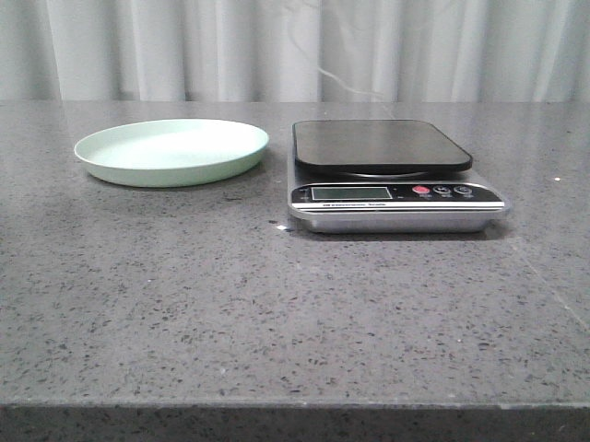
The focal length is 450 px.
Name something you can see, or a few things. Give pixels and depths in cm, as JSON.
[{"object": "black silver kitchen scale", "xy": [368, 187], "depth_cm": 32.6}, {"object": "white pleated curtain", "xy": [298, 51], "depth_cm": 73.6}]
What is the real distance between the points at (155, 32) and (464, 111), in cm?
52.4
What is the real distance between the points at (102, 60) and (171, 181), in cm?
50.8
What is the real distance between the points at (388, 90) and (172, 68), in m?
0.36
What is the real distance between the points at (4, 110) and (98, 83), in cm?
17.2
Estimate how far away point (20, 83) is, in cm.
78.1
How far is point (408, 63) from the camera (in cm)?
79.2
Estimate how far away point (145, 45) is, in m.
0.73
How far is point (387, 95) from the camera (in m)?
0.76
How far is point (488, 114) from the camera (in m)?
0.83
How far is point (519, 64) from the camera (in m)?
0.80
